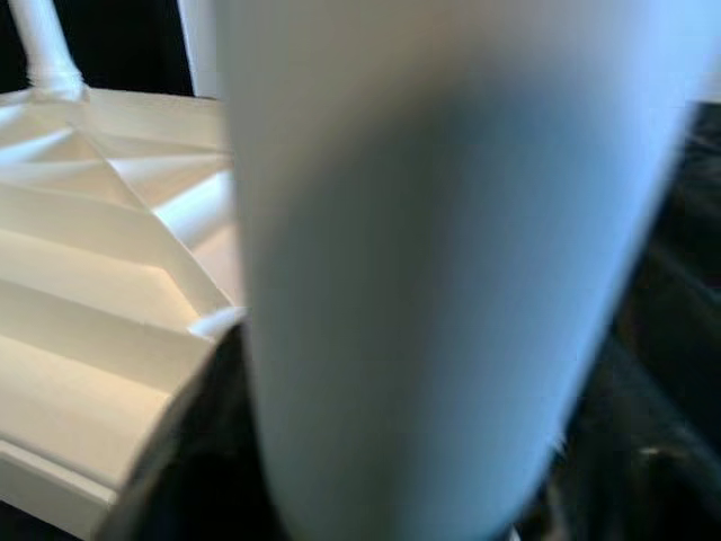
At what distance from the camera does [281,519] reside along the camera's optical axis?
63 millimetres

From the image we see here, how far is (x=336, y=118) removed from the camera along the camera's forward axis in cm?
5.0

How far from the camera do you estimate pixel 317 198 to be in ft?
0.172

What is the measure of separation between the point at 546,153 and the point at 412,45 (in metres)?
0.019

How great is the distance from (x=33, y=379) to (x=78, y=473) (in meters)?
0.047

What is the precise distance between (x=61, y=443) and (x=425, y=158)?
0.121m

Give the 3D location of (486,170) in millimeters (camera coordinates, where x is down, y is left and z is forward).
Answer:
(-10, -14, 51)

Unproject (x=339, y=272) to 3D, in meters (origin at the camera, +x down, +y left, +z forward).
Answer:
(0.001, 0.002, 0.055)

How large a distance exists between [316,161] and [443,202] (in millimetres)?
15

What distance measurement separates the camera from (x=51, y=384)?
0.449ft

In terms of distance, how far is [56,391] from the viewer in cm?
13.4

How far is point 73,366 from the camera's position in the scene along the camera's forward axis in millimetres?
144

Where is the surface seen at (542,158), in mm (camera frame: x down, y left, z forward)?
(-12, -21, 52)

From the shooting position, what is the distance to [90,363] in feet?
0.477

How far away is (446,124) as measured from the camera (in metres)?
0.049

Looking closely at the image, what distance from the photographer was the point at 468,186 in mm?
51

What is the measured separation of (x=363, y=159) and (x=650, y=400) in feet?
0.166
